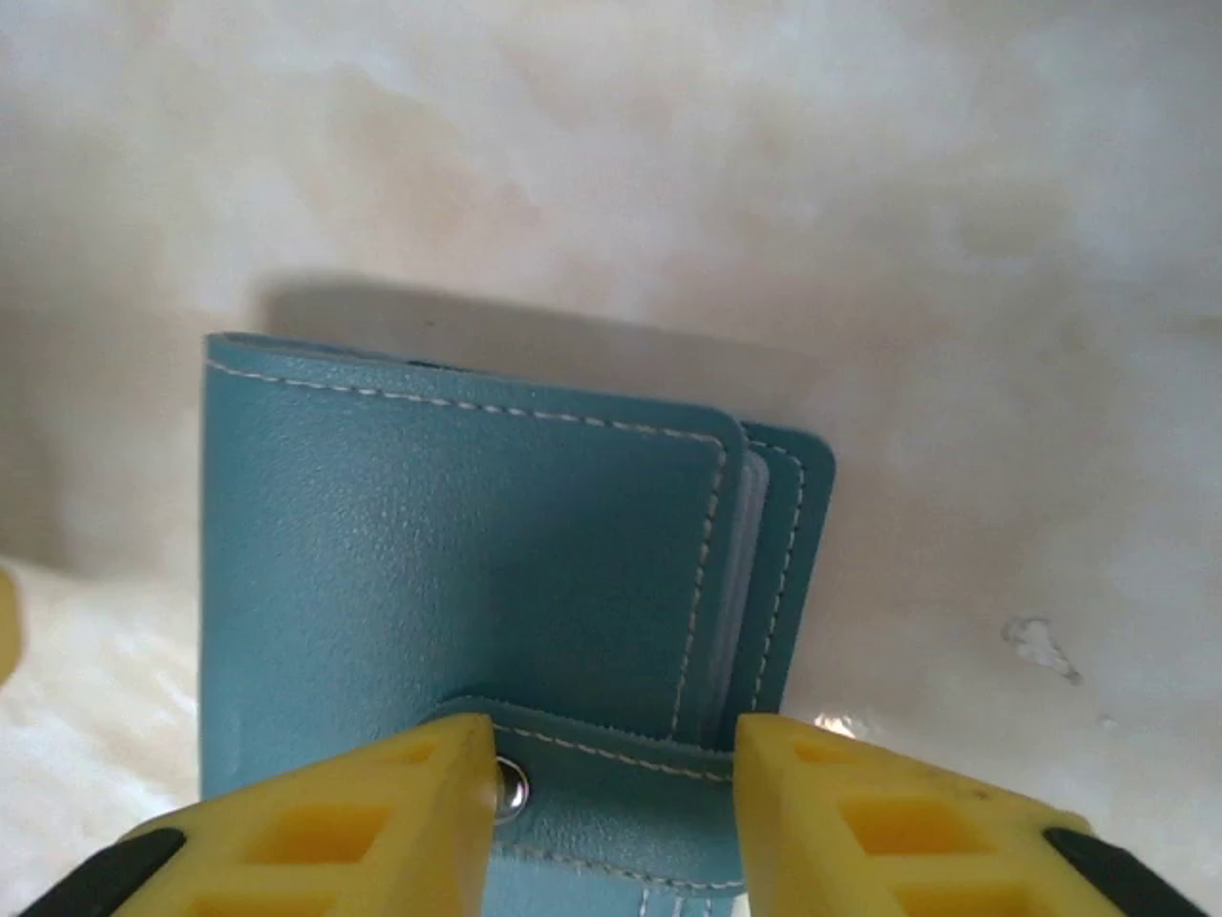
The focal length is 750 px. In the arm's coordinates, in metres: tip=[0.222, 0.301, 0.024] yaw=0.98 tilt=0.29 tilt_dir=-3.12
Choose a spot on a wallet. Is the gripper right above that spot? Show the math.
Wallet: at (569, 564)
Going straight down, the gripper lands at: (616, 749)
Gap right in the picture ≈ -0.006 m
Gap up in the picture ≈ 0.023 m
Picture right, in the arm's axes = (cos(yaw), sin(yaw)) = (cos(0.98), sin(0.98)) = (0.557, 0.830)
Picture up, in the arm's axes = (-sin(yaw), cos(yaw)) = (-0.830, 0.557)
Move = gap right * picture right + gap up * picture up = -0.006 * (0.557, 0.830) + 0.023 * (-0.830, 0.557) = (-0.022, 0.008) m
New position = tip + move = (0.222, 0.301) + (-0.022, 0.008) = (0.200, 0.309) m
Length of the move = sqrt((-0.022)^2 + 0.008^2) = 0.023 m
Lined up (within 0.02 m)? 0.023 >= 0.02, so no
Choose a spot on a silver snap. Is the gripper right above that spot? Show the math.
Silver snap: at (510, 788)
Going straight down, the gripper lands at: (616, 749)
Gap right in the picture ≈ -0.014 m
Gap up in the picture ≈ -0.007 m
Picture right, in the arm's axes = (cos(yaw), sin(yaw)) = (cos(0.98), sin(0.98)) = (0.557, 0.830)
Picture up, in the arm's axes = (-sin(yaw), cos(yaw)) = (-0.830, 0.557)
Move = gap right * picture right + gap up * picture up = -0.014 * (0.557, 0.830) + (-0.007) * (-0.830, 0.557) = (-0.002, -0.016) m
New position = tip + move = (0.222, 0.301) + (-0.002, -0.016) = (0.220, 0.285) m
Length of the move = sqrt((-0.002)^2 + (-0.016)^2) = 0.016 m
Lined up (within 0.02 m)? 0.016 < 0.02, so yes
